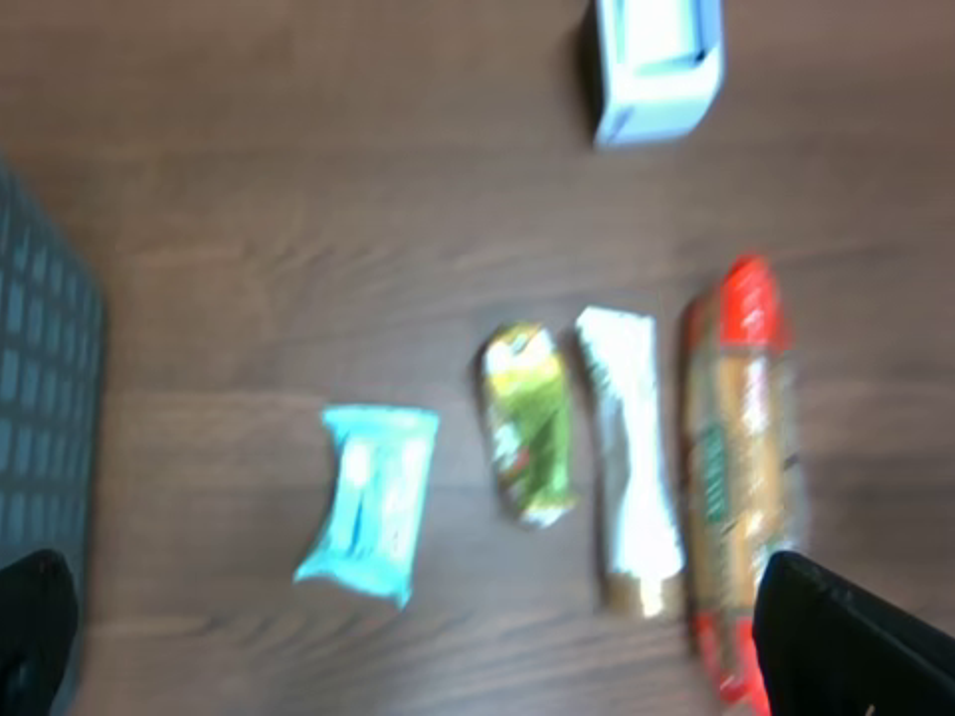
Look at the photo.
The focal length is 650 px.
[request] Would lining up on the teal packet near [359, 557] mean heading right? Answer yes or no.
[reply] No.
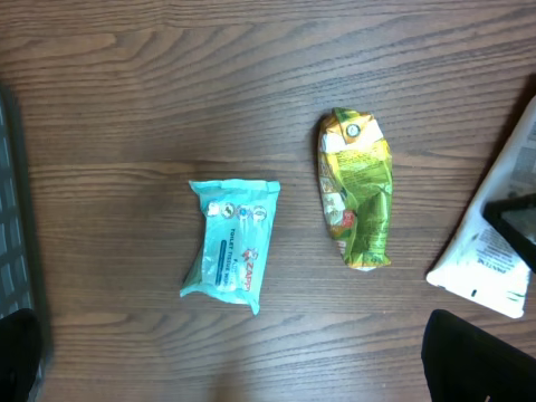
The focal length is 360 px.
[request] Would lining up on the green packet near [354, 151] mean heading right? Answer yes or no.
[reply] Yes.
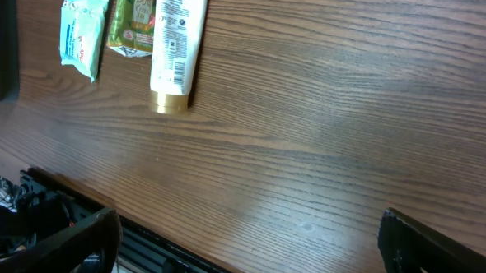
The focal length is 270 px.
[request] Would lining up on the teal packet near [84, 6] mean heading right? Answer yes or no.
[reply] No.
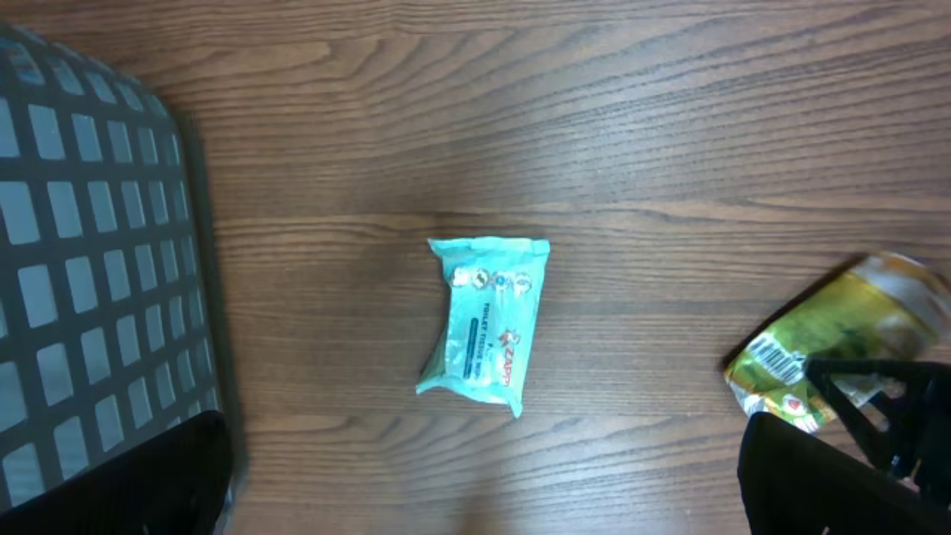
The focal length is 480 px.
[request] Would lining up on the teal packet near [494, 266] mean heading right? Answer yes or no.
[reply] Yes.
